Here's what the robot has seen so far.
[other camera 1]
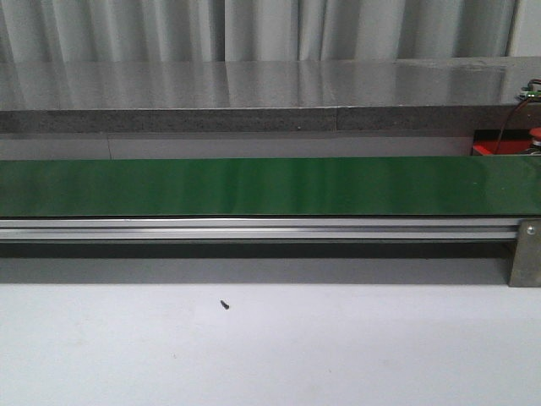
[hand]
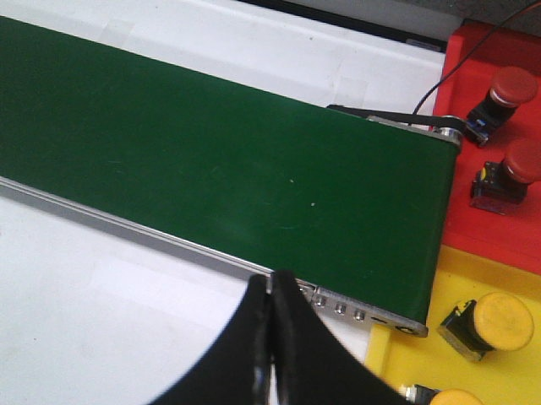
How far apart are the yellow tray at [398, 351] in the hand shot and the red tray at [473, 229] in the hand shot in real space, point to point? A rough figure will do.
131 mm
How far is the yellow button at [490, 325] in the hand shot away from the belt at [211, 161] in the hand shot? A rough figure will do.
230 mm
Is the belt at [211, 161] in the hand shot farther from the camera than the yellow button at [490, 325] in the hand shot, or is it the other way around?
the belt
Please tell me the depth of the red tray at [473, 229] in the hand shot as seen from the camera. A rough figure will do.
378 mm
